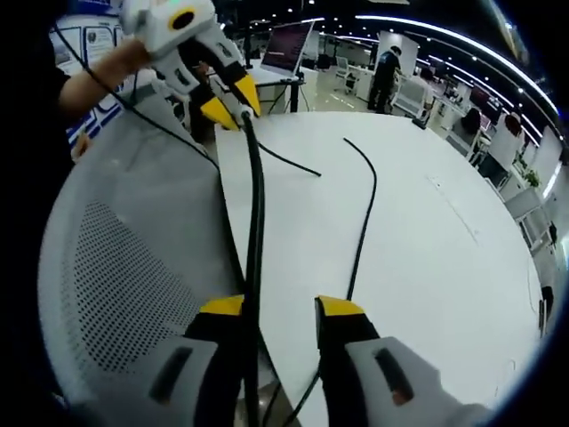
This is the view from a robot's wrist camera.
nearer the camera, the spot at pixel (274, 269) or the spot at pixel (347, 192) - the spot at pixel (274, 269)
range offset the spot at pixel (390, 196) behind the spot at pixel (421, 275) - 125 mm
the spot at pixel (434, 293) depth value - 236 mm
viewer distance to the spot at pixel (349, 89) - 3940 mm
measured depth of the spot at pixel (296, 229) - 324 mm
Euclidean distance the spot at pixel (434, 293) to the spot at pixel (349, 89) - 5292 mm
